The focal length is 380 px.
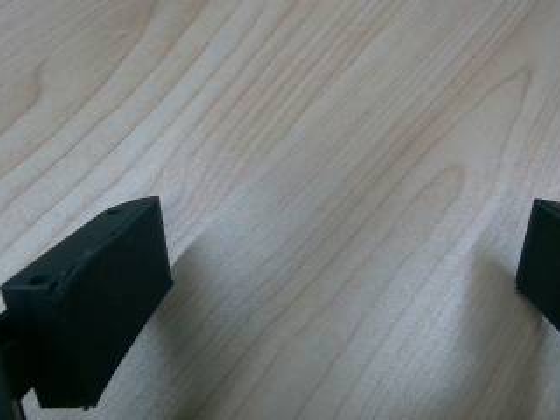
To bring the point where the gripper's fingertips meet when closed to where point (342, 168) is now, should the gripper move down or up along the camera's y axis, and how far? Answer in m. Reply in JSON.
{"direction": "up", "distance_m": 0.020}

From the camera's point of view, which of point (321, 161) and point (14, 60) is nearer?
point (321, 161)

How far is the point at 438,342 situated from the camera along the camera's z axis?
0.294 feet

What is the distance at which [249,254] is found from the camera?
0.103 m

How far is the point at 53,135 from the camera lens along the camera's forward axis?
12.4cm

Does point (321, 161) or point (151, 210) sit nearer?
point (151, 210)

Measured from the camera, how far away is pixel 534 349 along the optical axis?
0.285 feet

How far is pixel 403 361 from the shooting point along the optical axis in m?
0.088

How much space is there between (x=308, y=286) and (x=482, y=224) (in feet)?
0.168

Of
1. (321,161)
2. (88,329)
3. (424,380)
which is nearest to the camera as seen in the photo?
(88,329)

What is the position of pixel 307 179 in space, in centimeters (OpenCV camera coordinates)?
(0.8, -0.9, 11.1)

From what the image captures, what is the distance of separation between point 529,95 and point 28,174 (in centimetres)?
15.8

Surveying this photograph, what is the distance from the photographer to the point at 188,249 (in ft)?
0.343

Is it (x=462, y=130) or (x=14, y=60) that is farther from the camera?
(x=14, y=60)

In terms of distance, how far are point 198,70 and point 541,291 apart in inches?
4.69

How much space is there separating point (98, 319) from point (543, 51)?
15.6 cm

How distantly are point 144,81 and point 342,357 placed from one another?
0.107 m

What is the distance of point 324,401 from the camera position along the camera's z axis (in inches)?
3.39

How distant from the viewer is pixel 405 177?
0.357ft

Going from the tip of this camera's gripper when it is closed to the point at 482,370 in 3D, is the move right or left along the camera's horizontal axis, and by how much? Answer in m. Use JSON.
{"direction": "right", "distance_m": 0.029}

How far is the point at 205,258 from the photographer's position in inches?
4.06

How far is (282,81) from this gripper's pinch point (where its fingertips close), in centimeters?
5.5

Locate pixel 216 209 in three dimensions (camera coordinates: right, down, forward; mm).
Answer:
(-18, 0, 109)

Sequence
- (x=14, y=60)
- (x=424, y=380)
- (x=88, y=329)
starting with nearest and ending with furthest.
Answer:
1. (x=88, y=329)
2. (x=424, y=380)
3. (x=14, y=60)

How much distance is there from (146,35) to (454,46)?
0.110 meters

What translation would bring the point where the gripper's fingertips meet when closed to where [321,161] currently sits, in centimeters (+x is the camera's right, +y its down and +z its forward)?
(-0.7, -2.2, 0.1)

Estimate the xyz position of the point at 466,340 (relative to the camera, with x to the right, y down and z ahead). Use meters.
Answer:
(0.046, 0.032, 0.089)
